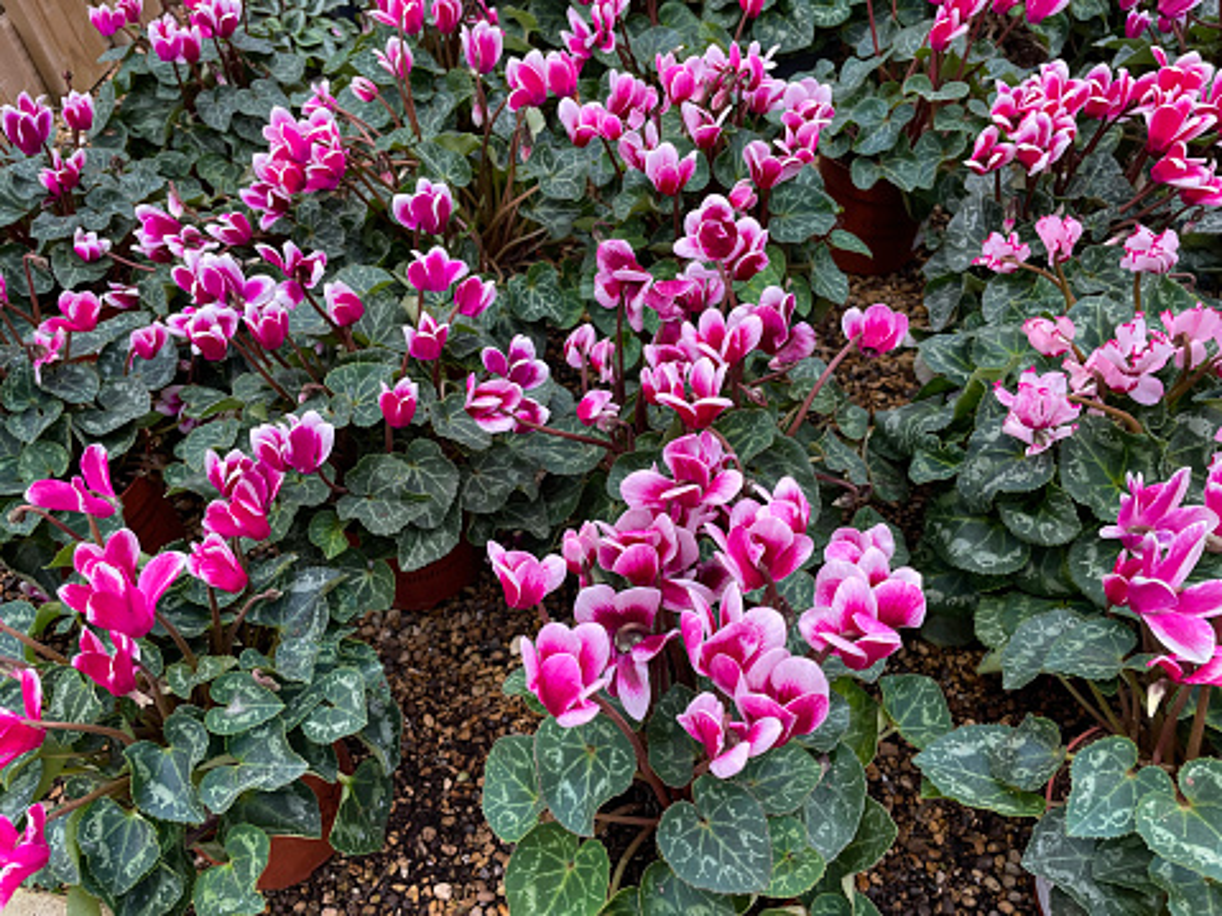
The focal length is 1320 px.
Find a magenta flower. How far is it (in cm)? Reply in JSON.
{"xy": [626, 639], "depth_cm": 59.7}
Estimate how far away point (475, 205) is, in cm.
104.0
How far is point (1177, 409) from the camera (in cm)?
78.8
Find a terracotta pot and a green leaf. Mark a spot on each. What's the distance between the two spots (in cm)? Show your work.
Terracotta pot: at (302, 848), depth ≈ 76.7 cm
Green leaf: at (973, 771), depth ≈ 68.4 cm
Difference across the image ≈ 37.2 cm
Depth difference = 76.7 - 68.4 = 8.3 cm
Distance = sqrt(difference across the image^2 + depth difference^2) = sqrt(37.2^2 + 8.3^2) = 38.1 cm
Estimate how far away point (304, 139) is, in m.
0.851
